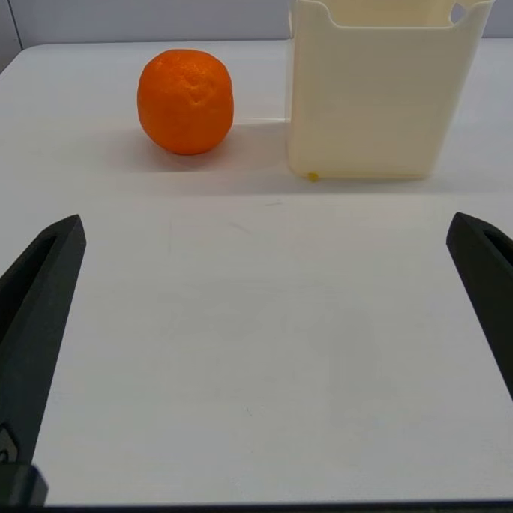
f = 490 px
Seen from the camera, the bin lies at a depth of 31 centimeters.
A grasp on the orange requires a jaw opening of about 7 centimeters.
